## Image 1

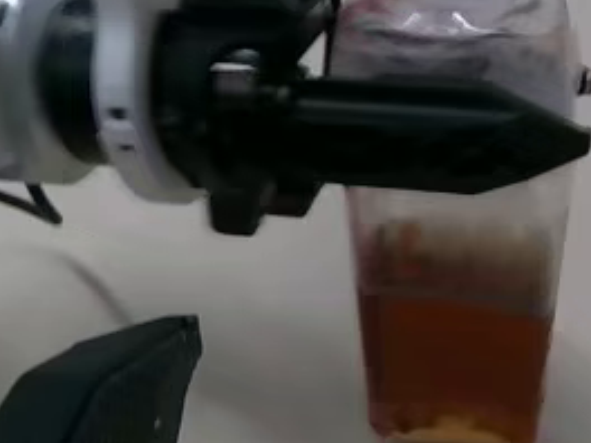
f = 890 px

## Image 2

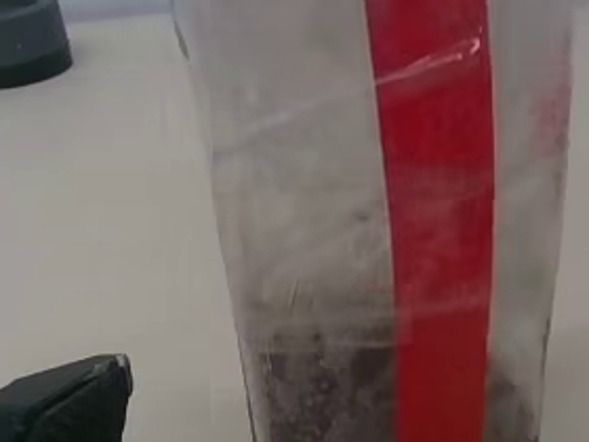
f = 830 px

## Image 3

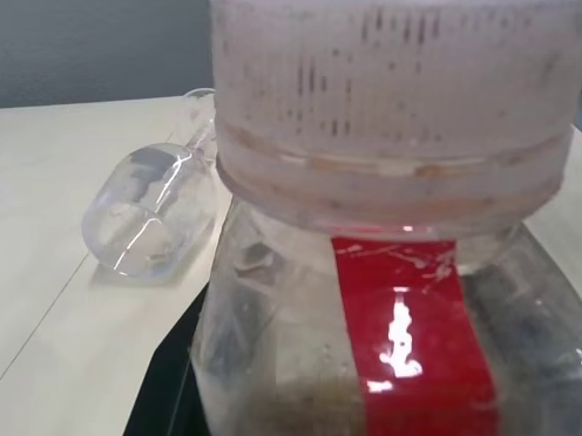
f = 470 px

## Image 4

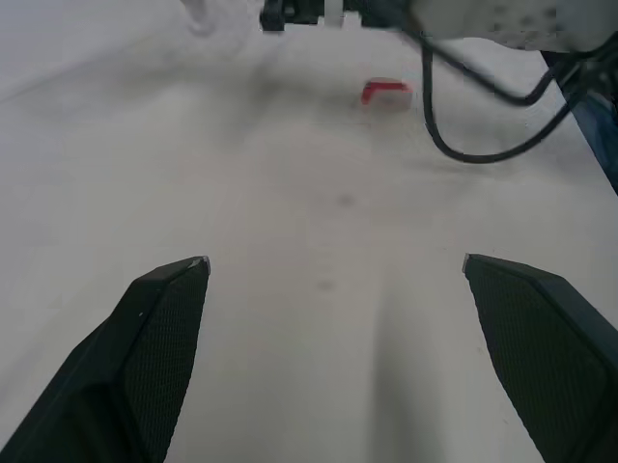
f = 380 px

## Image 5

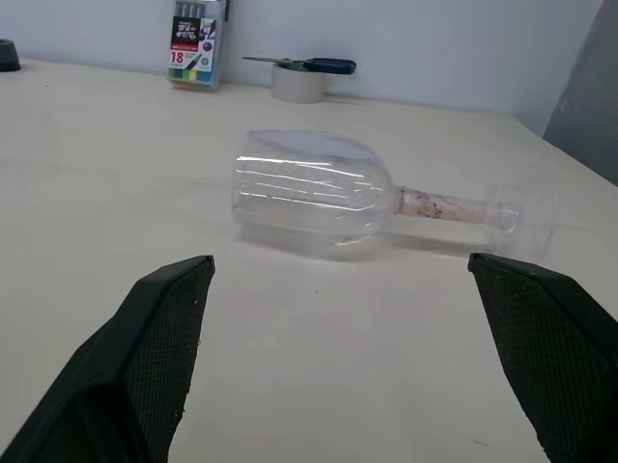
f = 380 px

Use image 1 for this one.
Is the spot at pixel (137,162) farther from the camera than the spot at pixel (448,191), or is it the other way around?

The spot at pixel (137,162)

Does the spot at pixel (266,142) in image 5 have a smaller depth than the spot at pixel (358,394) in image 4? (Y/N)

N

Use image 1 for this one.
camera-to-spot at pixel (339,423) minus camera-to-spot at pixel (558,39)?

Approx. 104 millimeters

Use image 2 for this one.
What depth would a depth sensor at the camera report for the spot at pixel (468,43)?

Approx. 102 millimeters

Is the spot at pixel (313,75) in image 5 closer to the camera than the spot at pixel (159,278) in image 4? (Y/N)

N

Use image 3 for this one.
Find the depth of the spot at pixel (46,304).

Approx. 320 millimeters

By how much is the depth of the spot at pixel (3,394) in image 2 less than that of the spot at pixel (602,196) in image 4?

191 millimeters

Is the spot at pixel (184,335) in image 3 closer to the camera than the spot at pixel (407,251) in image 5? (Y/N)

Y

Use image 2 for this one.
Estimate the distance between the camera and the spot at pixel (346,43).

Approx. 101 millimeters

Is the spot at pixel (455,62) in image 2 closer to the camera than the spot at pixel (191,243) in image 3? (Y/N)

Y

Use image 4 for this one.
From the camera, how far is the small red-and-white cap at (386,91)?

Approx. 340 millimeters

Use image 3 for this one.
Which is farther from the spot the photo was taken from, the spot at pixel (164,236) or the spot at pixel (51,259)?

The spot at pixel (51,259)

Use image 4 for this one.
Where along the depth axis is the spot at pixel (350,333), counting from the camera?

Approx. 167 millimeters

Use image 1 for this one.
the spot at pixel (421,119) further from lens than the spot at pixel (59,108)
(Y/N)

N

